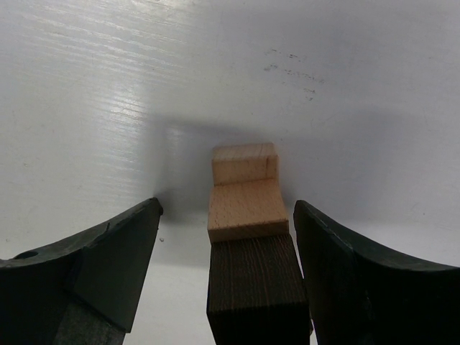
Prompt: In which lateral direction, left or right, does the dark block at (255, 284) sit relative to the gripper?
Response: right

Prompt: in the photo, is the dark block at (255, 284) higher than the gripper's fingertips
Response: no

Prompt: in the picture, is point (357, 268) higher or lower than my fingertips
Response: lower

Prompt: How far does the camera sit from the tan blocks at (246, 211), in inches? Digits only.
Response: 4.3

